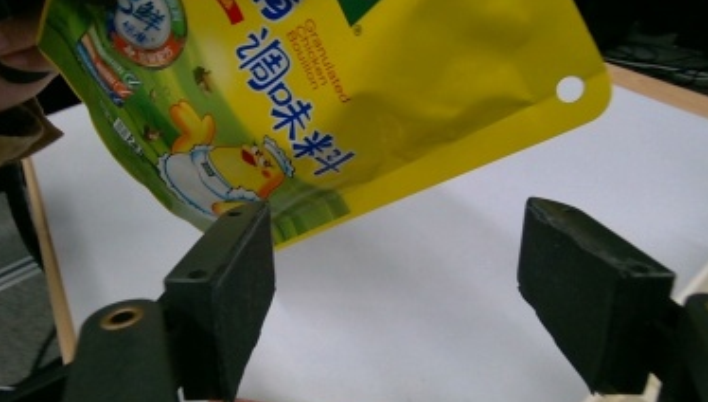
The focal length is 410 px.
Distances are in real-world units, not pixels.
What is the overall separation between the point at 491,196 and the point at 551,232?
0.802 ft

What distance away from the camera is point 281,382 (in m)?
0.233

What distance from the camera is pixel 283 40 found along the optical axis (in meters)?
0.142

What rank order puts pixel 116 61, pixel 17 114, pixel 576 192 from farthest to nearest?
pixel 576 192, pixel 17 114, pixel 116 61

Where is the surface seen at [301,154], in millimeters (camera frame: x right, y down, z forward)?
(-20, -18, 159)

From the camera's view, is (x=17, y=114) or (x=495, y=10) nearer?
(x=495, y=10)

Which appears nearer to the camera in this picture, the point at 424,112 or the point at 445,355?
the point at 424,112

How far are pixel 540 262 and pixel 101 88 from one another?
18.9 cm

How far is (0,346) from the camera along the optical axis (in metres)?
1.034

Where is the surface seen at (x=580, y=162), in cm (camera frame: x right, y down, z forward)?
(18.8, -3.2, 33.5)

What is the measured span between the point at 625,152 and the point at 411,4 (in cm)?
30.4

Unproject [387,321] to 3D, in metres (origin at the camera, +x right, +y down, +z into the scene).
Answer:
(0.021, 0.074, 0.253)

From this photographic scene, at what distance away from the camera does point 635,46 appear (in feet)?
5.890

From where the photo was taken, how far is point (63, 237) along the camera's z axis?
0.333m

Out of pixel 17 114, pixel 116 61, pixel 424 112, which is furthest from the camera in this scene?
pixel 17 114

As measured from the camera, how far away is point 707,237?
27.1 cm

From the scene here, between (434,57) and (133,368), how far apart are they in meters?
0.113

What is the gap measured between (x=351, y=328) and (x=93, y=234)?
0.747ft

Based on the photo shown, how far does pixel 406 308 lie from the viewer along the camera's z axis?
258mm

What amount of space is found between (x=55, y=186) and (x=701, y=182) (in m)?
0.545

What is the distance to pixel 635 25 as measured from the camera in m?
1.837

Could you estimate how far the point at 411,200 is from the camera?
32.4 centimetres

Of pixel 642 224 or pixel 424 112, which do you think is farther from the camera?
pixel 642 224
